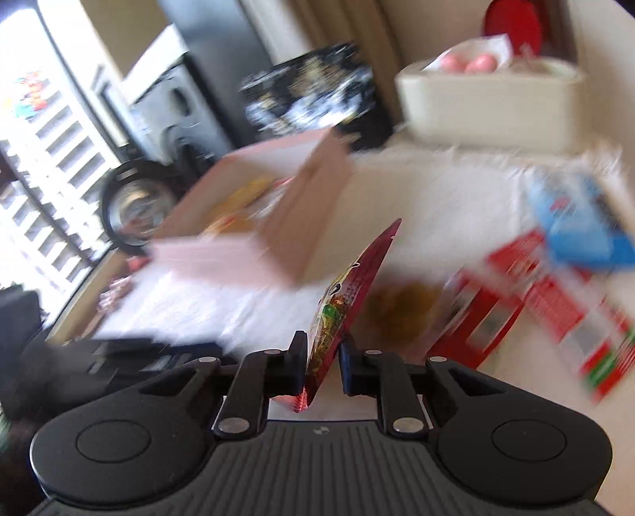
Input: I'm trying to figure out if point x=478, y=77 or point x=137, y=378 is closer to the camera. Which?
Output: point x=137, y=378
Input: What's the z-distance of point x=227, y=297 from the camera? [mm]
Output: around 291 mm
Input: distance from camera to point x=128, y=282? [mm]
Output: around 1600 mm
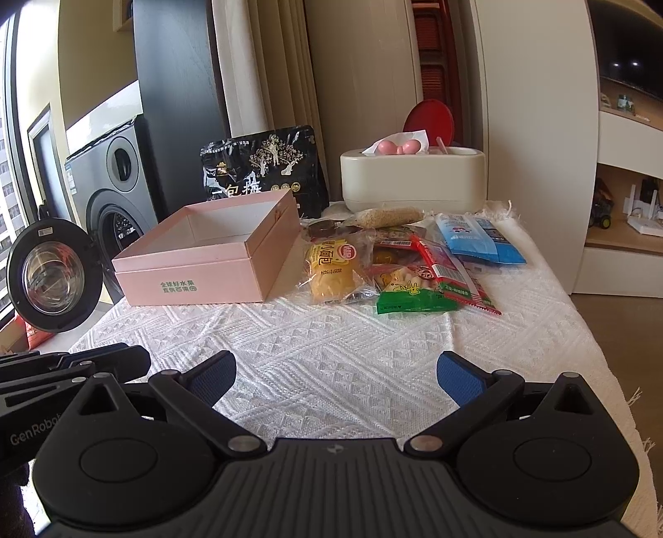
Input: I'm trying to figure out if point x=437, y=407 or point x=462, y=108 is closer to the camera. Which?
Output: point x=437, y=407
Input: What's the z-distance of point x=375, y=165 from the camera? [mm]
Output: around 443 mm
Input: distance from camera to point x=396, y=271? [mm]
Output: around 297 mm
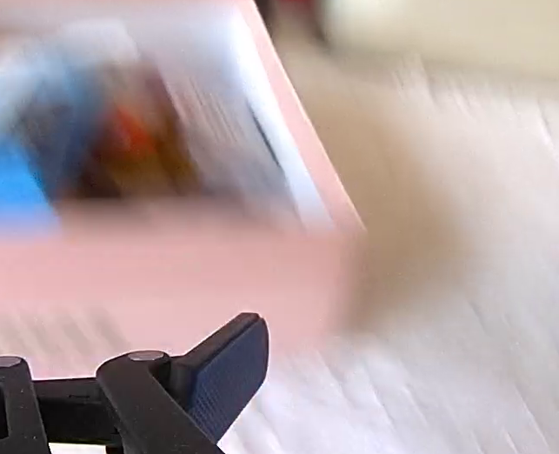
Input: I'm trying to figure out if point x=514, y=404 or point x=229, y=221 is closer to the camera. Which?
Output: point x=229, y=221
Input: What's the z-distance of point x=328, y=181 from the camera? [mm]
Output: around 210 mm
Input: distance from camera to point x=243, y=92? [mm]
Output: around 331 mm
